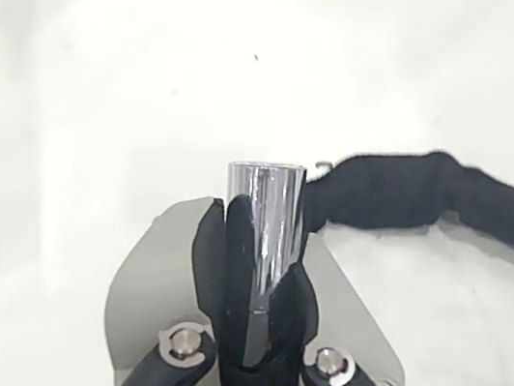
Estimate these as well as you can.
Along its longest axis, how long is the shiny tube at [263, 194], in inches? Around 1.9 in long.
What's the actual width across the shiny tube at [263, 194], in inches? About 0.6 in across.
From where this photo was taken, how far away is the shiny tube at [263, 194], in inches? Close to 4.4 in.
